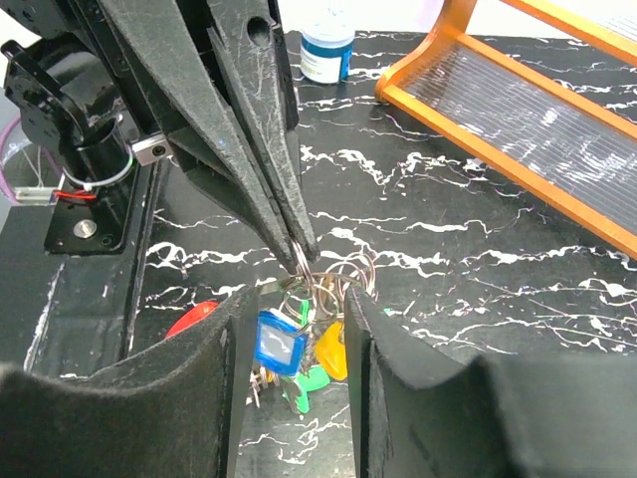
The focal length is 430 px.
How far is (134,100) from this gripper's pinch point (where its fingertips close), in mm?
110

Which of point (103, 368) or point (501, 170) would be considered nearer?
point (103, 368)

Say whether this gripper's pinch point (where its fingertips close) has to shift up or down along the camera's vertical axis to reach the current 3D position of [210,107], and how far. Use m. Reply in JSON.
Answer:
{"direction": "up", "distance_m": 0.062}

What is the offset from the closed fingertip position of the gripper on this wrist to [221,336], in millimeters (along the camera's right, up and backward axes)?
(-15, -3, 51)

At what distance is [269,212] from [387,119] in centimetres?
41.0

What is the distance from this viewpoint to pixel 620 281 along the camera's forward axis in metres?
0.42

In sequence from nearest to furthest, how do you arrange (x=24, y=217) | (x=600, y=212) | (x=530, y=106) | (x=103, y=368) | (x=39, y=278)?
(x=103, y=368) < (x=39, y=278) < (x=24, y=217) < (x=600, y=212) < (x=530, y=106)

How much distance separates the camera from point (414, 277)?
40.4 cm

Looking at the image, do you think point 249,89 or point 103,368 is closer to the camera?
point 249,89

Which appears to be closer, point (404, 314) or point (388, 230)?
point (404, 314)

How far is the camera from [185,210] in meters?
0.43

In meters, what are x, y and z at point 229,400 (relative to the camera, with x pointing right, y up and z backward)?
(-0.021, -0.038, -0.101)

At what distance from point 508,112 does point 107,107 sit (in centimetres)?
45.4

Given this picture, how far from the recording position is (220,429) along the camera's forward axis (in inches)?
3.63

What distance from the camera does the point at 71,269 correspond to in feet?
1.26

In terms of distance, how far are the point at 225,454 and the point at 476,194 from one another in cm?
42.7

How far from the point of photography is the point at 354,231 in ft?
1.40

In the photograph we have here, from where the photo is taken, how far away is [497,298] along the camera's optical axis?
0.40 metres

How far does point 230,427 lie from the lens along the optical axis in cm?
10.3

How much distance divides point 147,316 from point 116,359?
0.04m

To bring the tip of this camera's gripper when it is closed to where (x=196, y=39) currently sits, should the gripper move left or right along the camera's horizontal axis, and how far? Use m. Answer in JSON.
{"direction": "left", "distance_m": 0.035}

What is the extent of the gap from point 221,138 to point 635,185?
1.722 ft

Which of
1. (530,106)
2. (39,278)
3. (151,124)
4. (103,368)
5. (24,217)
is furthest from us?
(530,106)

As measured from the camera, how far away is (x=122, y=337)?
355 millimetres

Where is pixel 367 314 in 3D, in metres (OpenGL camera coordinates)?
(0.013, -0.019, -0.111)

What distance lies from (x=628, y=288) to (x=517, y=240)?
4.46 inches

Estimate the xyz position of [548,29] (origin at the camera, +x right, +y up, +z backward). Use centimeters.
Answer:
(34.9, 31.7, -64.7)
